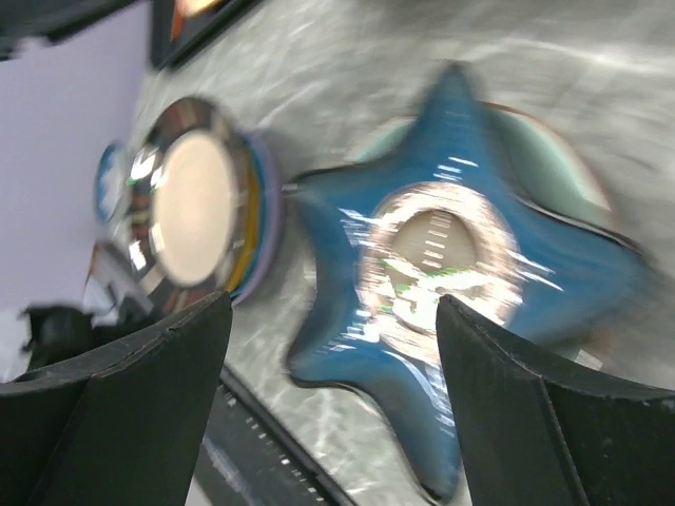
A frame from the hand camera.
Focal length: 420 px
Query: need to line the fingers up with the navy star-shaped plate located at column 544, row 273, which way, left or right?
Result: right
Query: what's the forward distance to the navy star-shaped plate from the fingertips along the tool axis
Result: 4 cm
